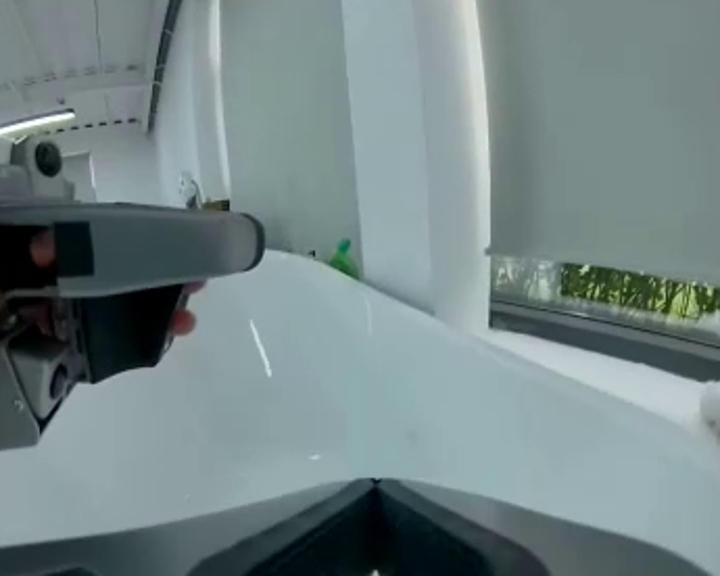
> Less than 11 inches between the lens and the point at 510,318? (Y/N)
N
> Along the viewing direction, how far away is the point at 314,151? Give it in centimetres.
The depth is 107.2 centimetres.
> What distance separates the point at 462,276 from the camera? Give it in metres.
Approximately 0.596 metres.
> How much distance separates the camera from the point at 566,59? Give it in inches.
The camera is 16.0 inches from the point at 566,59.
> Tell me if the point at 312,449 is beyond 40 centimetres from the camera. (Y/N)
Y
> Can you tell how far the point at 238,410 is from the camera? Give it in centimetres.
Roughly 71.7 centimetres from the viewpoint.
